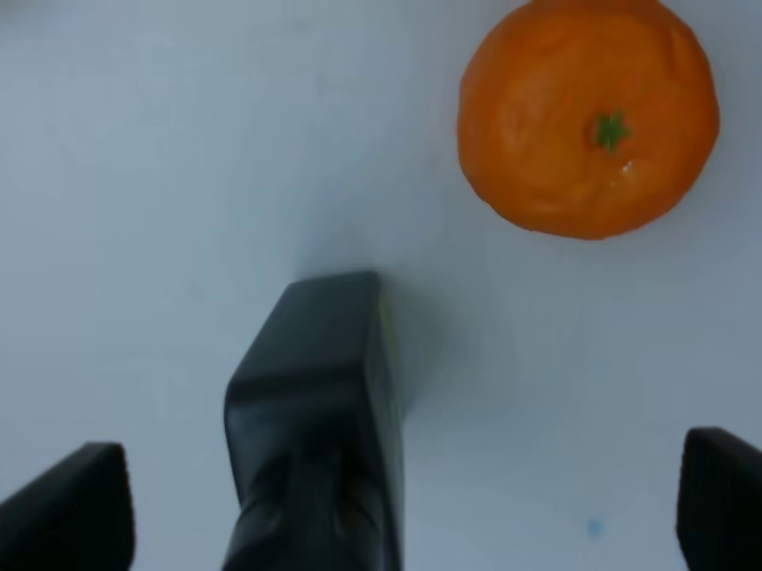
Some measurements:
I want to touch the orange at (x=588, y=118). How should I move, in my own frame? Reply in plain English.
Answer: The orange at (x=588, y=118) is 2.0in to the right, 1.7in up and 3.8in forward.
